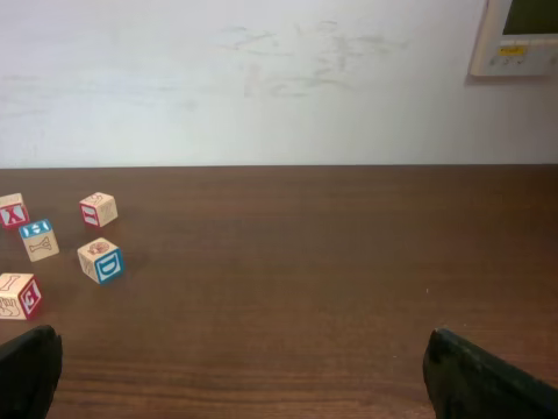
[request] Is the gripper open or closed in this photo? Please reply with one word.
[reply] Open
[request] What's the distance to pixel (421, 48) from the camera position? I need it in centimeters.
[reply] 57.1 cm
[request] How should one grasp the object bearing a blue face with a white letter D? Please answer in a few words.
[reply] Gently, by two opposite sides.
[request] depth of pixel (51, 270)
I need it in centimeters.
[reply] 37.7 cm
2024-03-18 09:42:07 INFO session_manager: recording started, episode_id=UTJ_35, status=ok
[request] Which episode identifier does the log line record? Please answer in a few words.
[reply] UTJ_35
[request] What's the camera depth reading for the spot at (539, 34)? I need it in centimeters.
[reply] 56.7 cm
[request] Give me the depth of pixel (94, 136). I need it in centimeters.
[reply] 59.2 cm
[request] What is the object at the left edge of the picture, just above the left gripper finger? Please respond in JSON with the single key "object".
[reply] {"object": "wooden letter block"}
